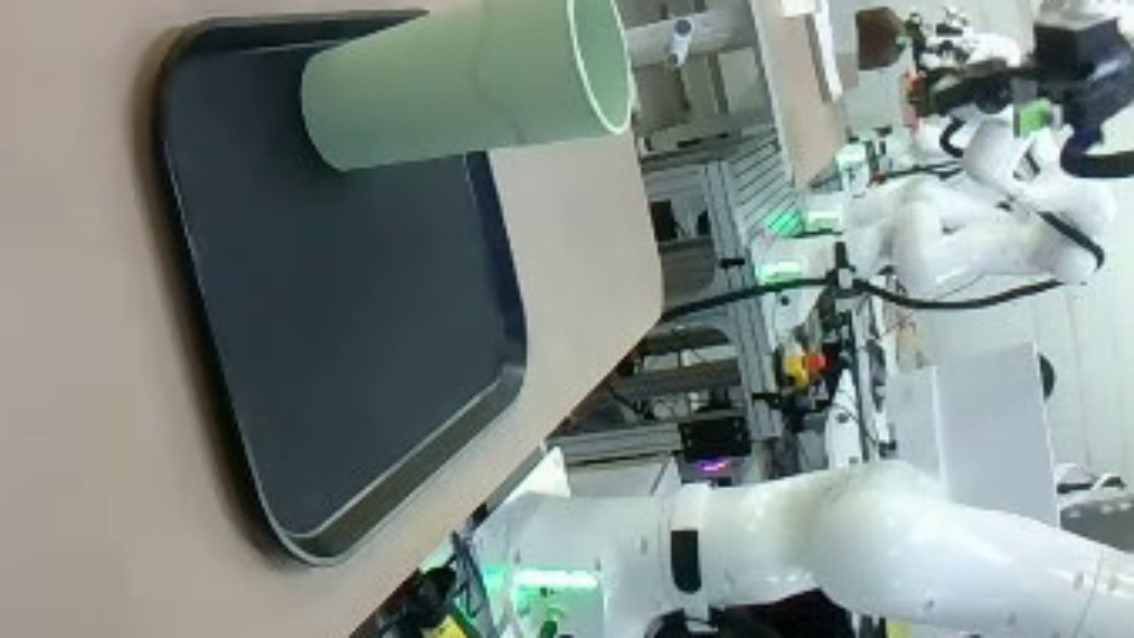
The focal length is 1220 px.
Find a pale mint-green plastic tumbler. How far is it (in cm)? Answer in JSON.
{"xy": [521, 65], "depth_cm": 56.2}
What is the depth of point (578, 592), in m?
1.07
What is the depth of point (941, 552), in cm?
93.2
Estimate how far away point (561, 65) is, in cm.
55.5
